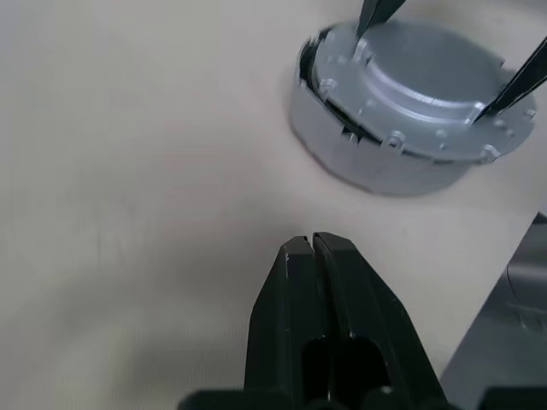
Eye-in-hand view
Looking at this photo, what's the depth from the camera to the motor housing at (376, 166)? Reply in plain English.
That's 129 millimeters.
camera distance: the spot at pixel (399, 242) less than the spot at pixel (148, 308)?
No.
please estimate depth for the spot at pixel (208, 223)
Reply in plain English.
I'd say 125 millimeters.
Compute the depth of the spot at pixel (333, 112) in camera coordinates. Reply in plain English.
Roughly 125 millimeters from the viewpoint.
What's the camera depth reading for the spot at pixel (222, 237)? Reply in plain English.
Roughly 122 millimeters.
